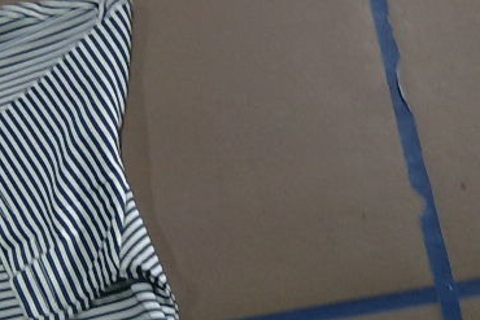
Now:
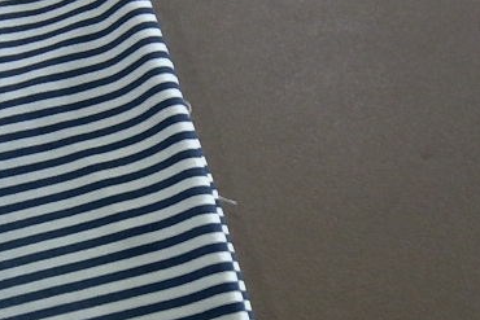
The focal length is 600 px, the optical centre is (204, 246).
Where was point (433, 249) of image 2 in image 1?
out of view
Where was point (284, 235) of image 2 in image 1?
out of view
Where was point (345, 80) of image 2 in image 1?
out of view
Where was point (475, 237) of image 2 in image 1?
out of view
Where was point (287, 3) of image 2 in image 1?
out of view
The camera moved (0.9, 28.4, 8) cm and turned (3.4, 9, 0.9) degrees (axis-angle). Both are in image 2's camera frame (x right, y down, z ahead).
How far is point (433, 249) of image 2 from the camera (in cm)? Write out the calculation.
In image 1: out of view, so can't triangulate
Estimated depth: about 17.8 cm
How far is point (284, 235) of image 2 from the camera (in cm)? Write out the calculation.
In image 1: out of view, so can't triangulate
Estimated depth: about 18.6 cm
